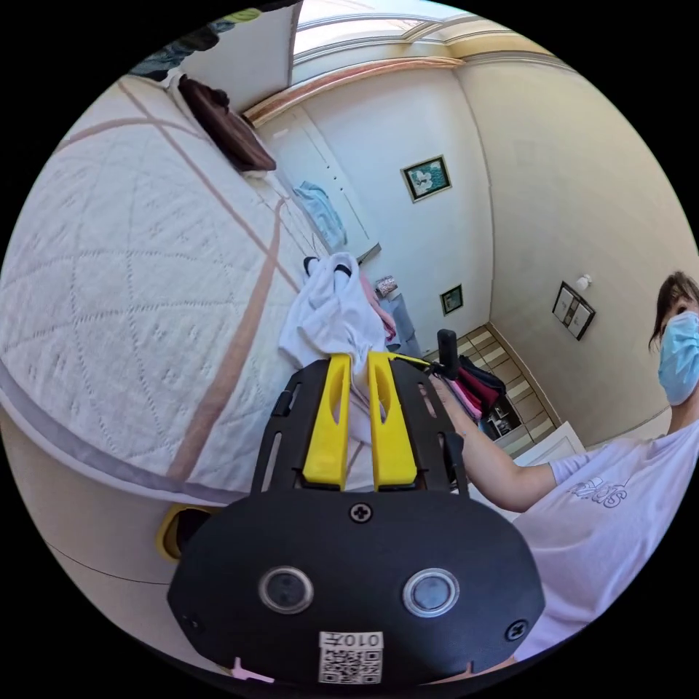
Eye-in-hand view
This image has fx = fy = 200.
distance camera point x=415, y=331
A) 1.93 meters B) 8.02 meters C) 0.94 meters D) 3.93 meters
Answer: D
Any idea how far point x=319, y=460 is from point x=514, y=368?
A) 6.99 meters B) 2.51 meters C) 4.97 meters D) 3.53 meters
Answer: C
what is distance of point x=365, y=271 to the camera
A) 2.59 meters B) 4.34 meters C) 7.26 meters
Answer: A
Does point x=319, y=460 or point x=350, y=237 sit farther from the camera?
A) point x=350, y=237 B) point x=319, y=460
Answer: A
